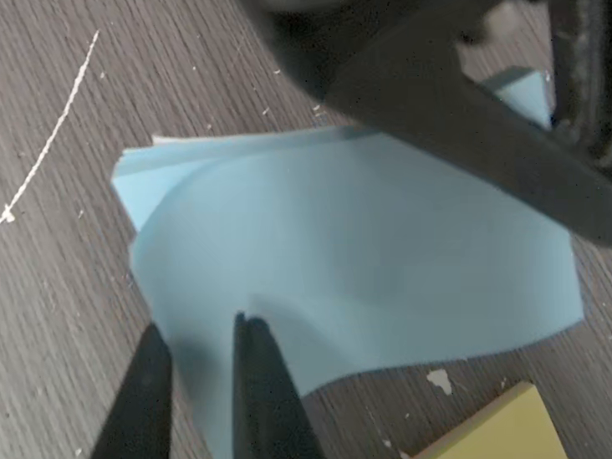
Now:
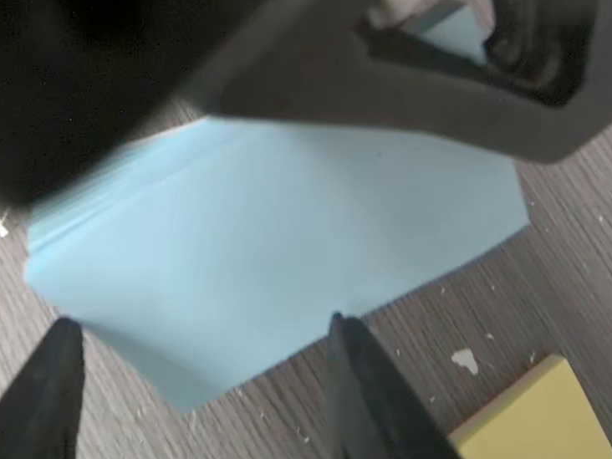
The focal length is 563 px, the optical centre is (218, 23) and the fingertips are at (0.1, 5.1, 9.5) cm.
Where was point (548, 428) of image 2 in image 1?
[514, 454]
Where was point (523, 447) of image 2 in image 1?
out of view
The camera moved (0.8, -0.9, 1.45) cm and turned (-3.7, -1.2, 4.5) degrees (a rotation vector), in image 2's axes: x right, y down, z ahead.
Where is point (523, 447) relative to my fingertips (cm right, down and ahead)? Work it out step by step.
In image 1: out of view, so can't triangulate
Estimated depth ≈ 19.4 cm
Right of the camera ≈ 10.6 cm
Down from the camera ≈ 13.7 cm
From the fingertips = (right, down, depth) - fingertips = (10.6, 13.7, 19.4) - (0.1, 5.1, 9.5) = (10.5, 8.6, 9.9) cm
Between the fingers? no
